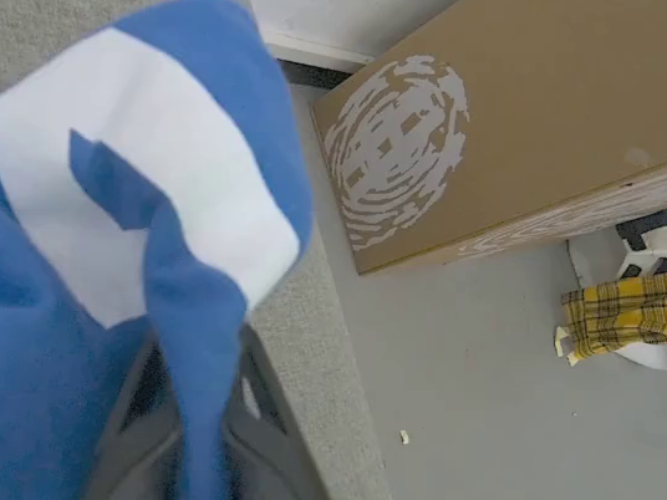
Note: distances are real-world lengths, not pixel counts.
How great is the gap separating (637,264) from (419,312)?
39.7cm

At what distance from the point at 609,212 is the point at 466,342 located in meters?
0.260

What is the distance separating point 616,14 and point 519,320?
21.24 inches

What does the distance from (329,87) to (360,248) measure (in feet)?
0.742

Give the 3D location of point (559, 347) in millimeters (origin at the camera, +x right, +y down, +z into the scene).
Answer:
(354, 158, 1076)

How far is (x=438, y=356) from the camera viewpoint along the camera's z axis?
86.8cm

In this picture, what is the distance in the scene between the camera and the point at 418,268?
0.839m

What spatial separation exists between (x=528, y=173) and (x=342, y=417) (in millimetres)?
495

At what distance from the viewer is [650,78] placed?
578 millimetres

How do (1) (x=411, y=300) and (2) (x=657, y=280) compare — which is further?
(2) (x=657, y=280)

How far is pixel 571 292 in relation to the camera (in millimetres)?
1117

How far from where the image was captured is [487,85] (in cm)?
66.6

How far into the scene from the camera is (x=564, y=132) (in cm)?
62.4

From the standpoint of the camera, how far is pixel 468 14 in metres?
0.672

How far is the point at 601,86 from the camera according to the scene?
23.69 inches

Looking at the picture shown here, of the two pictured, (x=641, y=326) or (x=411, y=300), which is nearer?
(x=411, y=300)

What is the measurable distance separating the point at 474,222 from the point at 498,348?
340 millimetres

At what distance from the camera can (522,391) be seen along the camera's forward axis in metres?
0.974

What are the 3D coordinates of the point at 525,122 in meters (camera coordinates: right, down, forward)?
(0.182, -0.124, 0.646)

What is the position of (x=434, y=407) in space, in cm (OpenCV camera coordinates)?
(12.6, 20.4, 83.4)
